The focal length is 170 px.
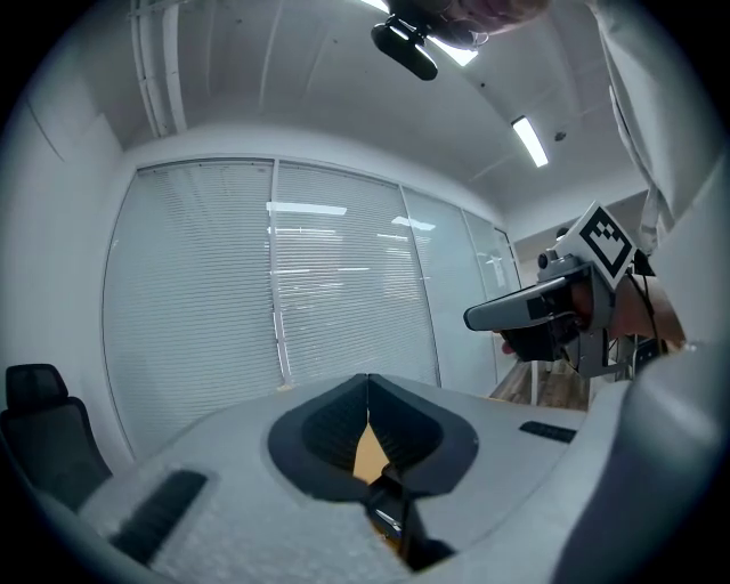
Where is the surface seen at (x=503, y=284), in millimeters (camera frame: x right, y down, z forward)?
(2150, -90, 2261)

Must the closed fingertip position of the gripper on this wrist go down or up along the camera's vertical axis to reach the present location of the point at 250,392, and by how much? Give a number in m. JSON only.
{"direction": "down", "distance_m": 0.471}

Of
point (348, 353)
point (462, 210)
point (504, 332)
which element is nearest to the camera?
point (504, 332)

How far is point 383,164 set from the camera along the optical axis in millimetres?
1507

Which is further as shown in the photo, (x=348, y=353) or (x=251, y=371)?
(x=348, y=353)

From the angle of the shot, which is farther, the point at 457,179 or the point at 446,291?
the point at 457,179

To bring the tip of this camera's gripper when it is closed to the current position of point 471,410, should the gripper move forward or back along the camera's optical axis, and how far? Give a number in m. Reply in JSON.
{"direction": "back", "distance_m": 0.058}

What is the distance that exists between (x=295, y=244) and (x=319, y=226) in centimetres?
21.0

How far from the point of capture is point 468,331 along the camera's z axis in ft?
5.119

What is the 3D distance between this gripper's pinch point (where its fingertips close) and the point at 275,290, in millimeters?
911

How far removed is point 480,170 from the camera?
250.7 centimetres

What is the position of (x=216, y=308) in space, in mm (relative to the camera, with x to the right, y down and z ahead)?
(-758, 93, 714)

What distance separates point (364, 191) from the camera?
51.77 inches

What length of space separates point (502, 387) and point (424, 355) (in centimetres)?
144.8

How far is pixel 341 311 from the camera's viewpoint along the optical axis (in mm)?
1028

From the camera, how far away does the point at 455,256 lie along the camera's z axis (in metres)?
1.720

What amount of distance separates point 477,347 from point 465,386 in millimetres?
433

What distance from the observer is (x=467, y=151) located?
2.093 m

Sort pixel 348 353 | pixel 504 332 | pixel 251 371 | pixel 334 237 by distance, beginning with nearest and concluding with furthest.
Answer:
pixel 504 332
pixel 251 371
pixel 348 353
pixel 334 237

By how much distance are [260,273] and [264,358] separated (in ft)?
1.501

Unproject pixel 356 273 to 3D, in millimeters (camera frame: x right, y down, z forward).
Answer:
(-58, -113, 1125)

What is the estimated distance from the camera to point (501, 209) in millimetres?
3068

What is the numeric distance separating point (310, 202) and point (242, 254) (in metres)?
0.567

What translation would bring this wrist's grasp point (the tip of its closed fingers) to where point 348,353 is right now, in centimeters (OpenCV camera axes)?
(-10.8, 32.3, 88.4)

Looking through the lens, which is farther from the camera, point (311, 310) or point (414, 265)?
point (414, 265)

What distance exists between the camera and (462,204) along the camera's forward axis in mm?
2120

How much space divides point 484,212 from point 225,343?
3655 mm
